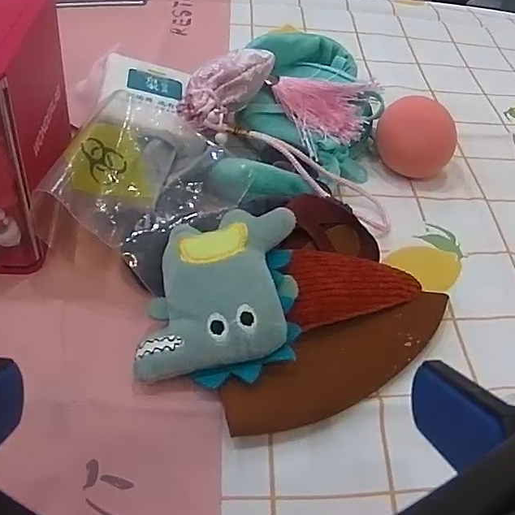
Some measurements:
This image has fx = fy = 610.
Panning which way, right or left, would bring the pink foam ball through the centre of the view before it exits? right
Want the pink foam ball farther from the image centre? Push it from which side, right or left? left
